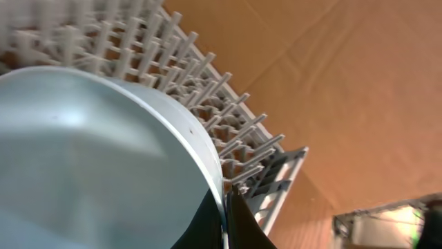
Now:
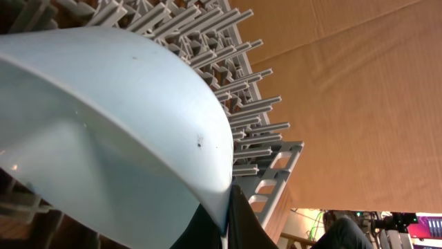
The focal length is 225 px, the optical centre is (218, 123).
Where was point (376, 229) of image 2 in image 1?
out of view
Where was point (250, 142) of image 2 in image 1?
[252, 163]
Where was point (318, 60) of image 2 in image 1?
[293, 67]
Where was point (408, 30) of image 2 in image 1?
[358, 12]
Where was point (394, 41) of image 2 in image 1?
[351, 25]
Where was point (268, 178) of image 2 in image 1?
[272, 192]
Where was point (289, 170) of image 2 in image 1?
[290, 179]
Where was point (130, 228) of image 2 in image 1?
out of view
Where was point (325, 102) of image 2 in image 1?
[317, 101]
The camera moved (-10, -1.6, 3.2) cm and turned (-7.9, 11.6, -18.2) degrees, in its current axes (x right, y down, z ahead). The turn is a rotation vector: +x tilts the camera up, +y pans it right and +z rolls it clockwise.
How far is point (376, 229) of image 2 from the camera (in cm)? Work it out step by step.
In image 1: out of view, so can't triangulate
Depth ≈ 160.3 cm
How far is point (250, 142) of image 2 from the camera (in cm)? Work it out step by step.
In image 1: (252, 163)
Lens distortion: small
Without the rotation = (252, 163) rotated by (7.9, -11.6, 18.2) degrees = (198, 133)
Disparity in x = 198 − 250 = -52 px
Pixels from centre = 198 − 218 = -20 px
Depth = (focal length × move right − pixels from centre × move ahead) ÷ disparity = (225 × (-10) − (-20) × 3.2) ÷ (-52) = (-2250 − (-64)) ÷ (-52) = -2186 ÷ (-52) = 42.0 cm
